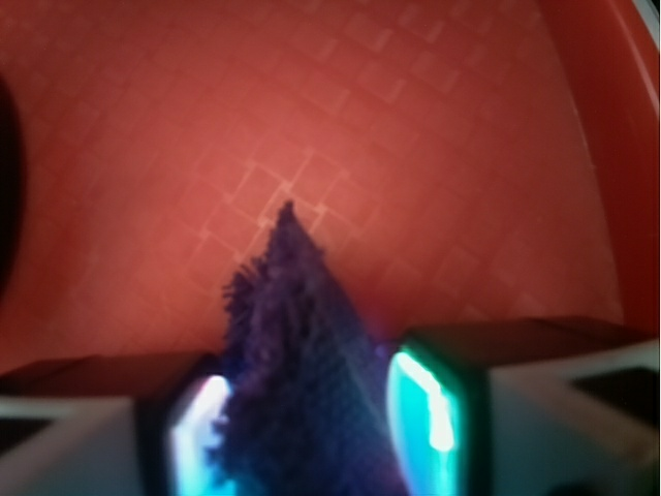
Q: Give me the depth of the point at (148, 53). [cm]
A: 6.8 cm.
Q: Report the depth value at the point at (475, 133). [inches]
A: 2.6 in.
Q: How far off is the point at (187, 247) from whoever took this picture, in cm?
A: 6.6 cm.
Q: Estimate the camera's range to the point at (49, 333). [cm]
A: 6.5 cm.
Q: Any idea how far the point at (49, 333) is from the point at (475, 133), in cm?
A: 9.5 cm.
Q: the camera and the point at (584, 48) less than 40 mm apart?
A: No.
